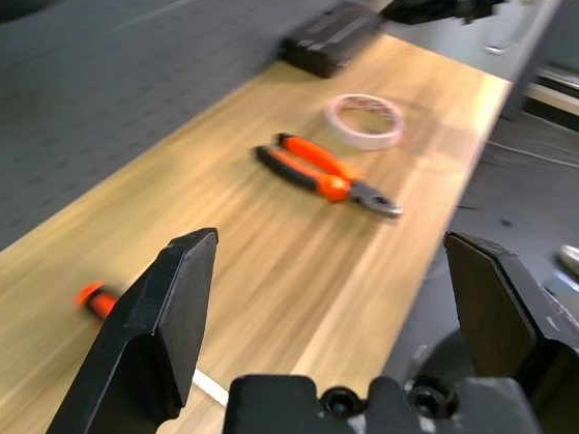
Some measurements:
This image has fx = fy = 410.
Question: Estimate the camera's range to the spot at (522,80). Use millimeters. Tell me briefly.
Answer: It's 1528 millimeters away.

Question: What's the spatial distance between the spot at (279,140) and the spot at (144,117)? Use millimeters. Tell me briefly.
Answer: Estimated: 133 millimeters.

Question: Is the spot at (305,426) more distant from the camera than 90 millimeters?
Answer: no

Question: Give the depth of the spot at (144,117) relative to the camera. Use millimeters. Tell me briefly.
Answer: 385 millimeters or so.

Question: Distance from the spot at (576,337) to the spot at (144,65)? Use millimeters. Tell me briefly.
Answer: Around 369 millimeters.

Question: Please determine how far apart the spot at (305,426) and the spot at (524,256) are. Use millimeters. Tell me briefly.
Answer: Just about 1295 millimeters.

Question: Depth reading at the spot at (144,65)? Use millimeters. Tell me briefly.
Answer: Maybe 357 millimeters.

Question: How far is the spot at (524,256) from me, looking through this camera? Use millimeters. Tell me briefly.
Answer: 1154 millimeters, roughly.

